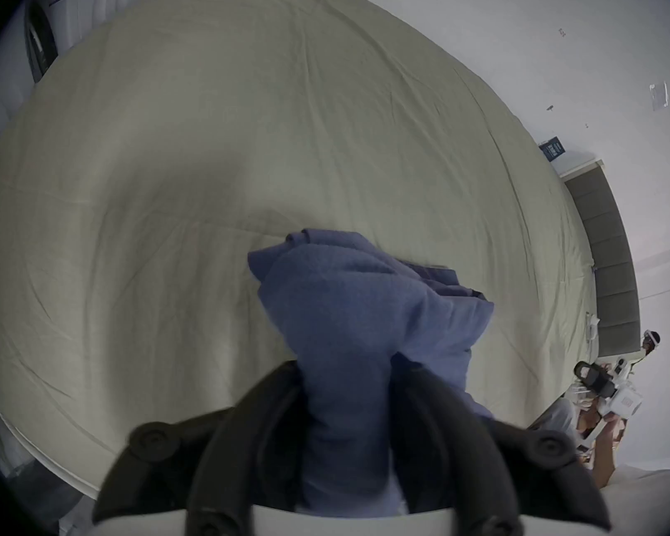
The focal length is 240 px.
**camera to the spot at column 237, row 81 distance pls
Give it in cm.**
16.1 centimeters.

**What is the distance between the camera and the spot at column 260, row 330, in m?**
0.142 meters.

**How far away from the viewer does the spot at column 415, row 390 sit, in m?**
0.072 meters.

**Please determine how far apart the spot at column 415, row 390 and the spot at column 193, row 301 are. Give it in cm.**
12.9 centimeters.

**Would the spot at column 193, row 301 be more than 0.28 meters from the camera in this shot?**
Nope.

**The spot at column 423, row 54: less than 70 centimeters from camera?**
Yep.

